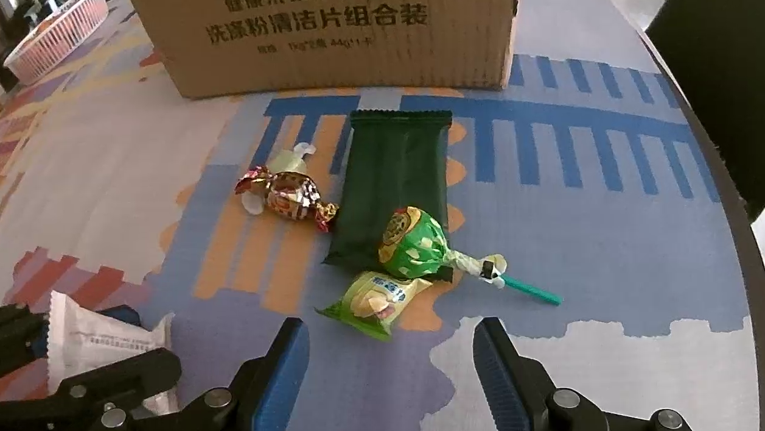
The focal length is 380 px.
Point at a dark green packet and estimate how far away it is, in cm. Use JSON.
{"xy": [397, 152], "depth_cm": 17.5}
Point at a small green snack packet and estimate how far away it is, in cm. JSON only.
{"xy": [377, 298], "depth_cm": 13.2}
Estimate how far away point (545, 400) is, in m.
0.075
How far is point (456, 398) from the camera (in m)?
0.126
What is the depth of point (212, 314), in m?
0.153
